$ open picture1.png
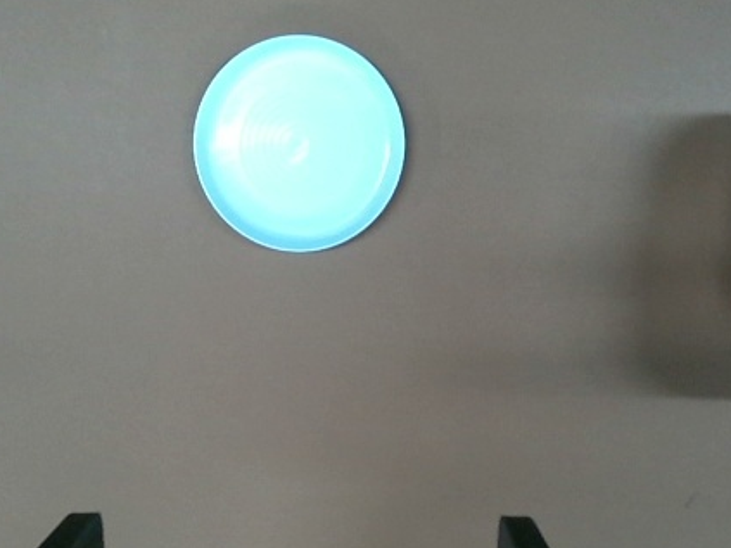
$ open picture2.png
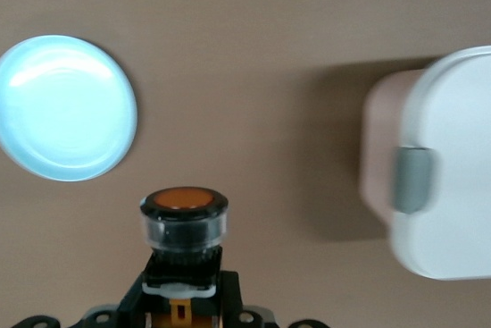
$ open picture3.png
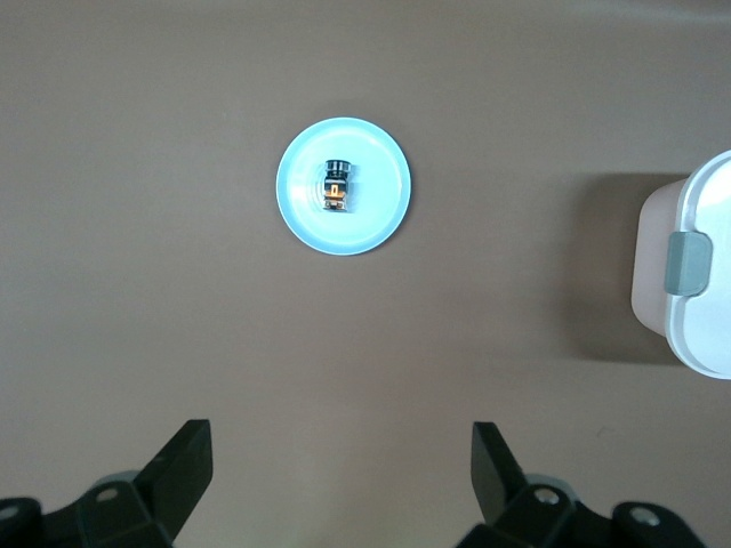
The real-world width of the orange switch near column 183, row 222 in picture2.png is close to 1.2 in.
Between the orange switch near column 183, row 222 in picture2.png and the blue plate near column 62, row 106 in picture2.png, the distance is 15.2 in.
